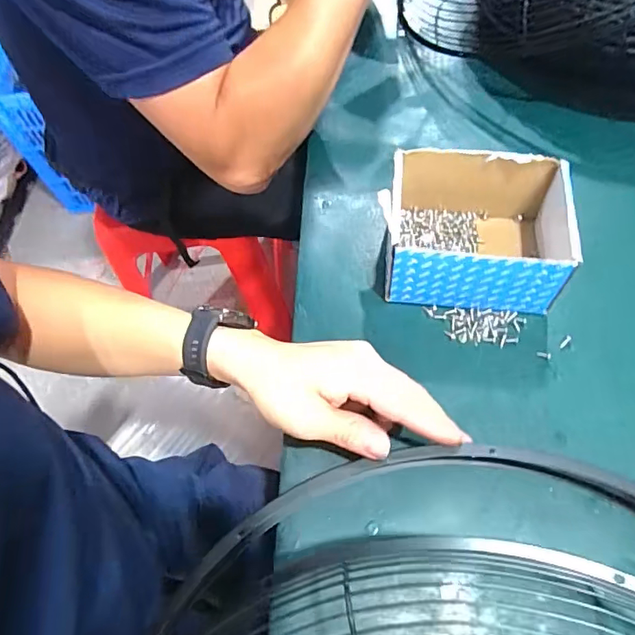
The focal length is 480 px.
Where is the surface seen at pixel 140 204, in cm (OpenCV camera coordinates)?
(-28.5, -18.2, 77.7)

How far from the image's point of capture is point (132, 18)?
15.78 inches

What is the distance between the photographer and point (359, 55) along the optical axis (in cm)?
57.4

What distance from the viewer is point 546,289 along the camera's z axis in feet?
1.181

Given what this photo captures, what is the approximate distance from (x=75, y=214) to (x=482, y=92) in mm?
1377

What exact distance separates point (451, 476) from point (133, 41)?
1.422ft

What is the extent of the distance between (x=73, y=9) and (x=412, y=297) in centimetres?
36.7

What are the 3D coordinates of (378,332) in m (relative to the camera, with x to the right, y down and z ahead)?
(0.050, 0.013, 0.401)

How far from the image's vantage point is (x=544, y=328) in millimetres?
385

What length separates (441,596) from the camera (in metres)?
0.305

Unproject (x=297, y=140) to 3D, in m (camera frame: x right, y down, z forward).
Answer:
(-0.021, -0.181, 0.494)

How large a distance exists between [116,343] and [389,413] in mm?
210

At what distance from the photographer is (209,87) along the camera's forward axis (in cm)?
44.9

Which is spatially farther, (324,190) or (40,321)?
(324,190)

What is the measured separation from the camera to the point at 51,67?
57.3 cm

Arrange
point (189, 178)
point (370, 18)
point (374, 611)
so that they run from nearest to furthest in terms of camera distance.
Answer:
point (374, 611) → point (370, 18) → point (189, 178)

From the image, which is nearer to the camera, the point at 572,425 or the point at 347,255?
the point at 572,425

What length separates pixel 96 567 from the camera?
0.337m

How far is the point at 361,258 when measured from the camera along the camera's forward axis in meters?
0.431

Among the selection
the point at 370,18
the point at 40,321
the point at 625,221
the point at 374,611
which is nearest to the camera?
the point at 374,611

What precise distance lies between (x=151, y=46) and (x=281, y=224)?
0.376 metres

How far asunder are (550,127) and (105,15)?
1.401 ft

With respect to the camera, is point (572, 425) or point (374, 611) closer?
point (374, 611)
